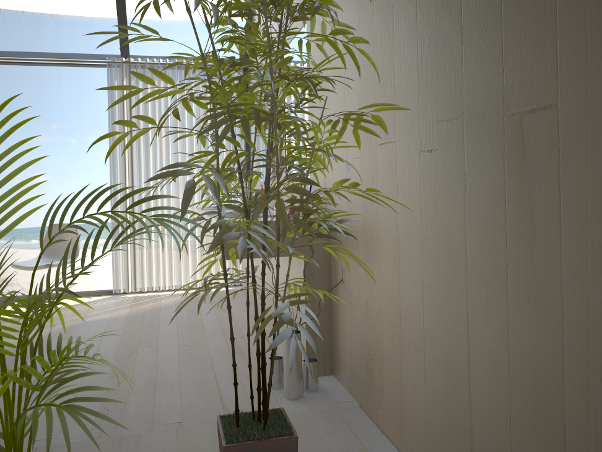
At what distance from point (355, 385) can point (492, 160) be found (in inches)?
55.8

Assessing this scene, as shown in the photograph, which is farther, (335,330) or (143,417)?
(335,330)

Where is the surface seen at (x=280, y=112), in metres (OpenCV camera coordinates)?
(-0.05, -0.30, 1.44)

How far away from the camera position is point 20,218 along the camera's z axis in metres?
1.32

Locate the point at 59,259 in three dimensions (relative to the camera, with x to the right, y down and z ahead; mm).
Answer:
(-1972, 270, 4519)

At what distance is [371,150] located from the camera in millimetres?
2099

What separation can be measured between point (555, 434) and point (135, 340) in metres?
2.82

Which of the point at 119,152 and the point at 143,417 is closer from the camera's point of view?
the point at 143,417

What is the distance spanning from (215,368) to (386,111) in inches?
66.1

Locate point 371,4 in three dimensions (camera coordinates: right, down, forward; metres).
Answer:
(0.27, -0.84, 2.02)

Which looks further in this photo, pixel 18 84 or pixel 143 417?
pixel 18 84

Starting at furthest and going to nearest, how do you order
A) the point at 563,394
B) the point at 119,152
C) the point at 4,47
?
the point at 4,47, the point at 119,152, the point at 563,394

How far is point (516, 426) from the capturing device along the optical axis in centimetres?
129

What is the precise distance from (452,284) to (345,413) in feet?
3.27

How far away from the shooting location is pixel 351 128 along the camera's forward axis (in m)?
2.32

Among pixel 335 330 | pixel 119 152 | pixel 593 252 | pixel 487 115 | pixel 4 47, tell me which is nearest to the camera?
pixel 593 252

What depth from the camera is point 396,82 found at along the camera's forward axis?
6.06 ft

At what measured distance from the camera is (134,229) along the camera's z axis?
4.28 ft

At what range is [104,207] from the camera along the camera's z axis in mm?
14655

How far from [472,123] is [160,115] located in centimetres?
391

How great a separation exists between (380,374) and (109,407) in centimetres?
120

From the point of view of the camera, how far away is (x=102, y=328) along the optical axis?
12.4ft

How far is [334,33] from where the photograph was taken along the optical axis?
1.23 meters
